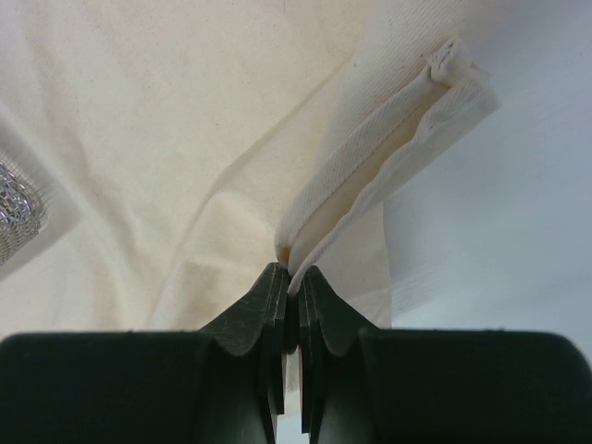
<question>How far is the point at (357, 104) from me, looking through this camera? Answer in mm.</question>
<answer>The point at (357, 104) sits about 171 mm away.</answer>
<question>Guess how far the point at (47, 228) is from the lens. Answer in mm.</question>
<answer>Its depth is about 265 mm.</answer>
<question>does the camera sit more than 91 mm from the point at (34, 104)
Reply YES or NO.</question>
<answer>YES</answer>
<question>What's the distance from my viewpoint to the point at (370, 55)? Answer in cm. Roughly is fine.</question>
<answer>It's about 16 cm away.</answer>
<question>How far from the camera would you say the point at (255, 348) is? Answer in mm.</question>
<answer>About 64 mm.</answer>
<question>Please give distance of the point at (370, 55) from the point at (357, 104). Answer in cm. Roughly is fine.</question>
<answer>My estimate is 2 cm.</answer>
